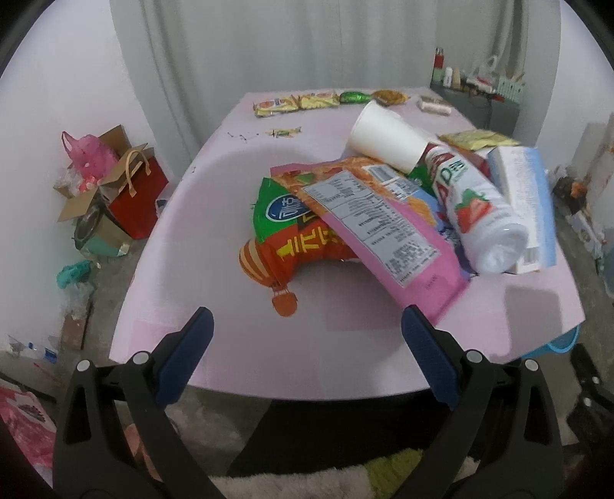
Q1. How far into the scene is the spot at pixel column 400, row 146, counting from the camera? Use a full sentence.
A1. The spot at pixel column 400, row 146 is at a depth of 0.236 m.

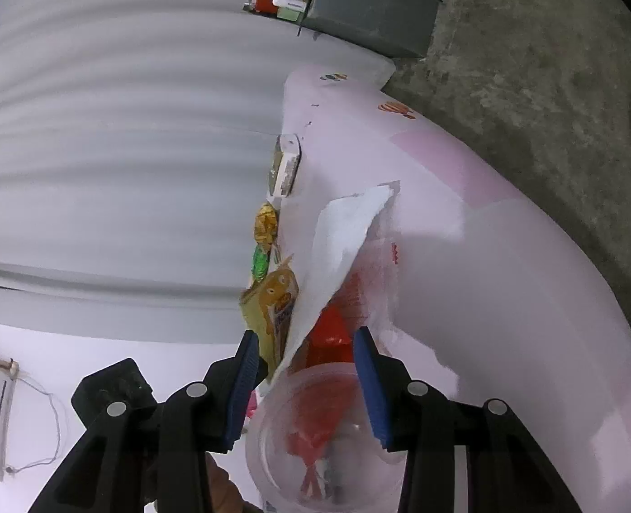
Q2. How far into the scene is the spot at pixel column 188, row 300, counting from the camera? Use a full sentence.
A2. The spot at pixel column 188, row 300 is at a depth of 1.340 m.

